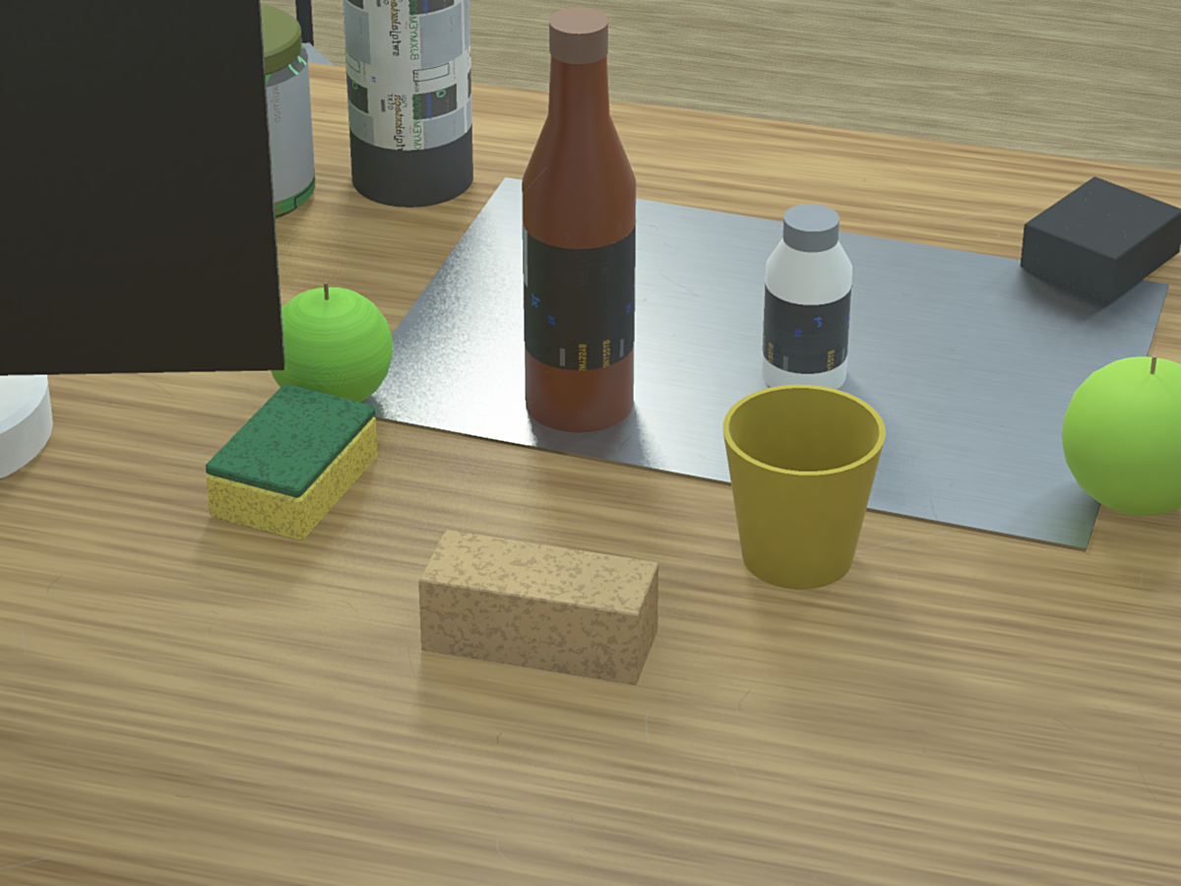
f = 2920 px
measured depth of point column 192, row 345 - 1.37 m.
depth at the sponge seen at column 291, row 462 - 1.50 m.
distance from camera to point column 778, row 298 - 1.58 m.
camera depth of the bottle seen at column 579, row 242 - 1.51 m.
